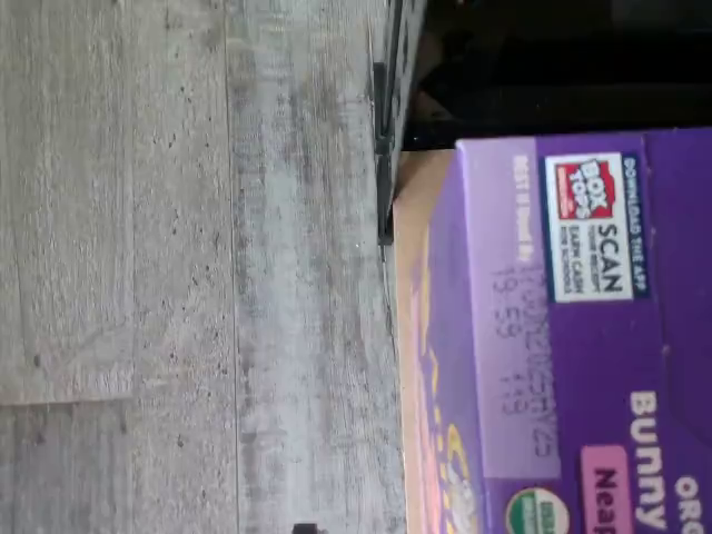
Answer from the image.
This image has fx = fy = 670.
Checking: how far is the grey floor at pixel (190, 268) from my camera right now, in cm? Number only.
38.8
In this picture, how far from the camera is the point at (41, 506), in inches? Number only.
14.5
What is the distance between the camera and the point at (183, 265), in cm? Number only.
38.8
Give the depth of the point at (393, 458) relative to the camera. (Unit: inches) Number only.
14.8
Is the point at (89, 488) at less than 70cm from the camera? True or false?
True.
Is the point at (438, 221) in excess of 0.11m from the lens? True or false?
True.
